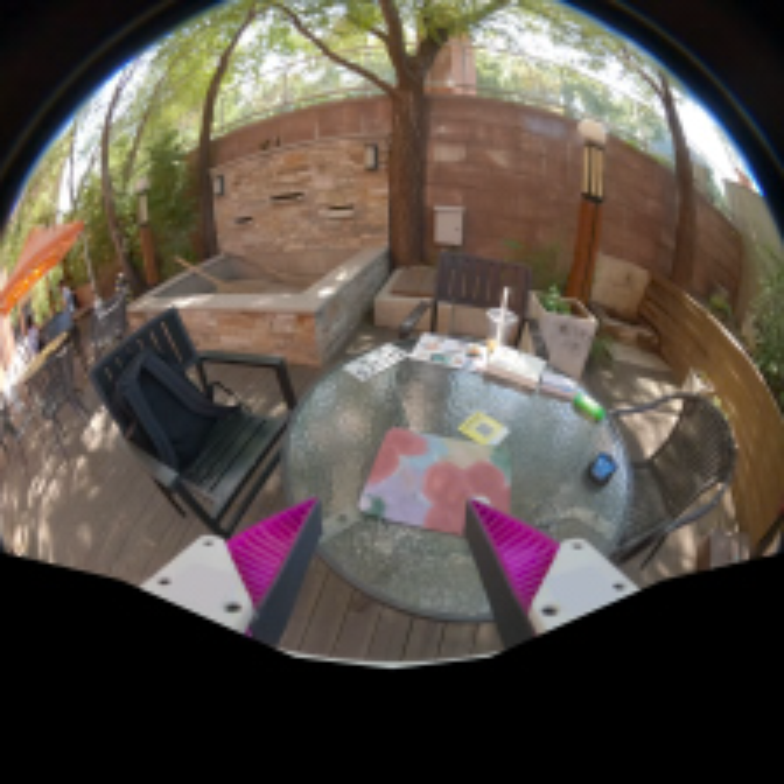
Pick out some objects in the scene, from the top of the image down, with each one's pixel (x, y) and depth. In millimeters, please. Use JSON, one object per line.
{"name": "black metal chair", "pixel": [467, 281], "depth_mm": 1416}
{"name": "plastic cup with straw", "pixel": [495, 316], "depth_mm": 824}
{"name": "white planter", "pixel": [568, 337], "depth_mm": 1775}
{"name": "green object", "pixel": [586, 407], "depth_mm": 662}
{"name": "black backpack", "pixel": [166, 414], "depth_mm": 818}
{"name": "yellow sticky note", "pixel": [481, 428], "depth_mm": 624}
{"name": "black metal chair", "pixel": [243, 449], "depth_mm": 928}
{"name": "floral placemat", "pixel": [421, 481], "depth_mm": 518}

